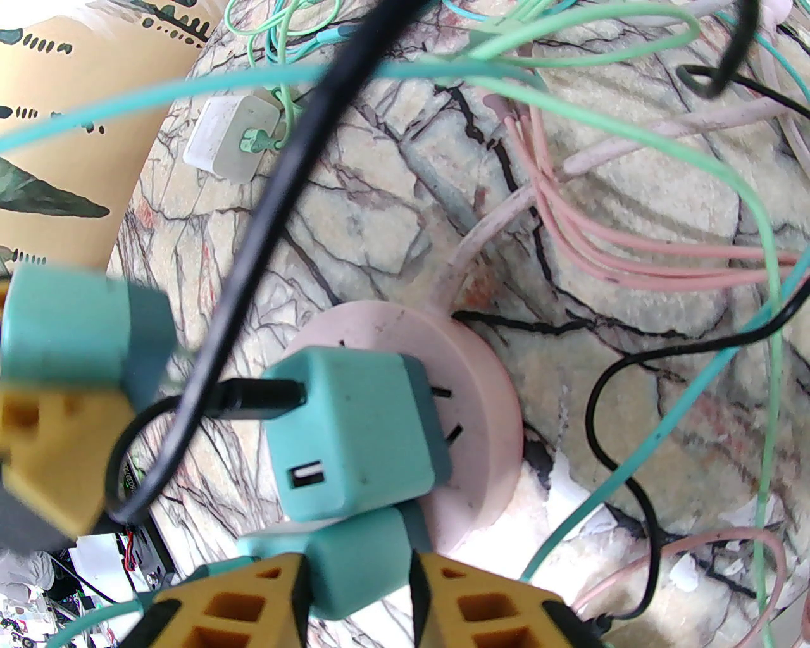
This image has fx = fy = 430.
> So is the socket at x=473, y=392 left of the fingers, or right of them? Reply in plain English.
The socket at x=473, y=392 lies to the gripper's right.
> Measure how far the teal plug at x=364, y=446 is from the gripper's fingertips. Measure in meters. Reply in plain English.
The separation between the fingertips and the teal plug at x=364, y=446 measures 0.023 meters.
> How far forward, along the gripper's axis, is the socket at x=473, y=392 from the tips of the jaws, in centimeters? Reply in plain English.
The approach depth from the fingertips to the socket at x=473, y=392 is about 3.8 centimeters.
